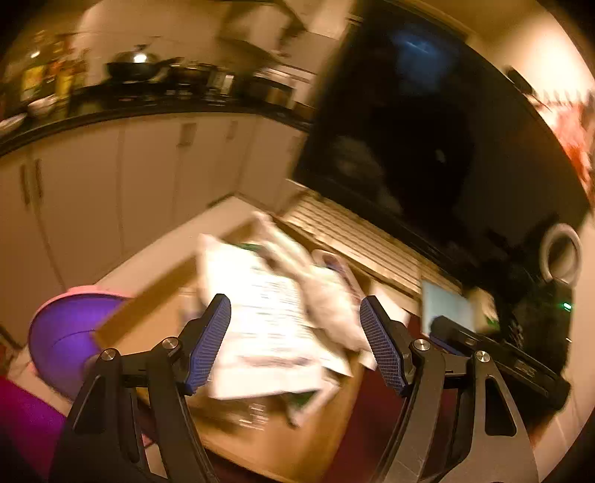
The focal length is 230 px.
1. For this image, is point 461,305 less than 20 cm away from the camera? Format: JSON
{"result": false}
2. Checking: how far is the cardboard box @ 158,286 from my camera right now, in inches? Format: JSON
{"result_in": 7.4}
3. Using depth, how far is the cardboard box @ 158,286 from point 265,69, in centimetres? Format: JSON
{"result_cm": 188.7}
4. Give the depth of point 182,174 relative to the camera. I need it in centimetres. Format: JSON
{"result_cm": 110.7}
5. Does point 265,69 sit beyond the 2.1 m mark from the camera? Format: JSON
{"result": false}
